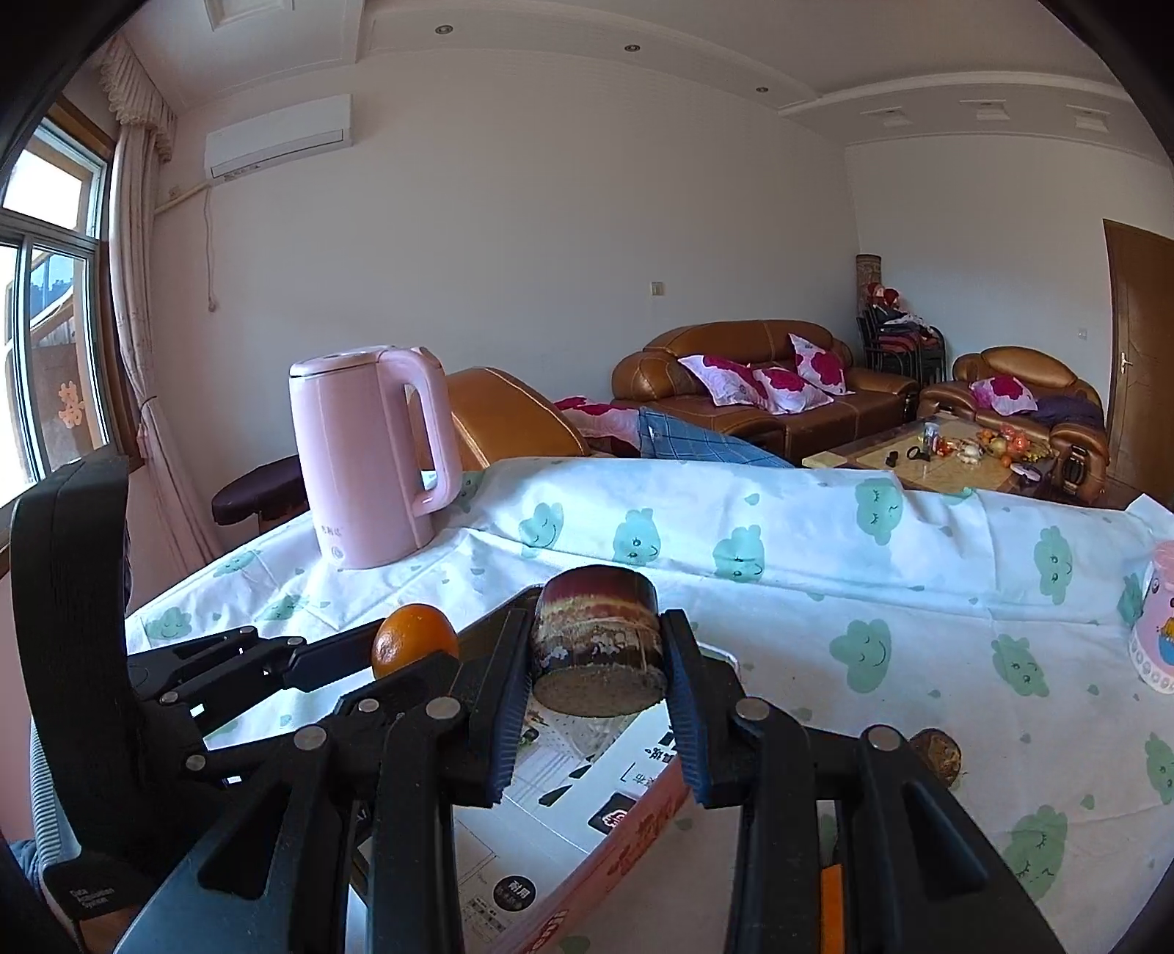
> Can you estimate how wide the short brown-banded cylinder at (596,660) actually is?
About 1.2 inches
> Which one is more in the foreground, the short brown-banded cylinder at (596,660) or the pink kettle at (373,505)?
The short brown-banded cylinder
> Checking: how far is the pink kettle at (373,505) from the short brown-banded cylinder at (596,660)?
About 15.2 inches
